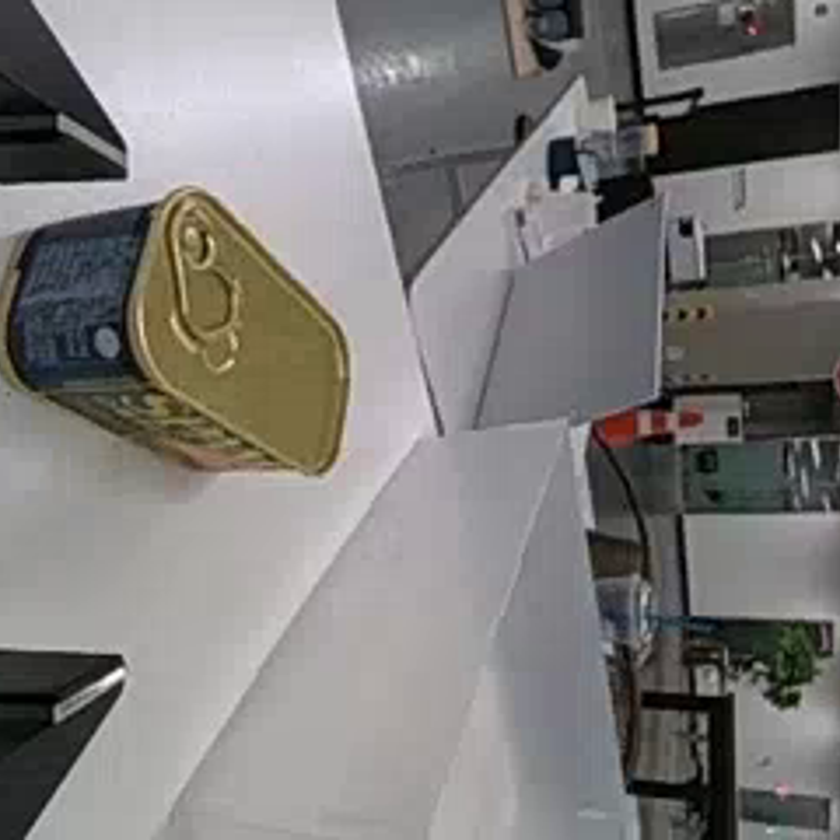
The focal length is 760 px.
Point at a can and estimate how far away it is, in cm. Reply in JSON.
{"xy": [159, 330], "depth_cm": 18.1}
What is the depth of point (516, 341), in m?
0.964
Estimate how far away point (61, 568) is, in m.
0.209
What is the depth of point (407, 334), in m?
0.443
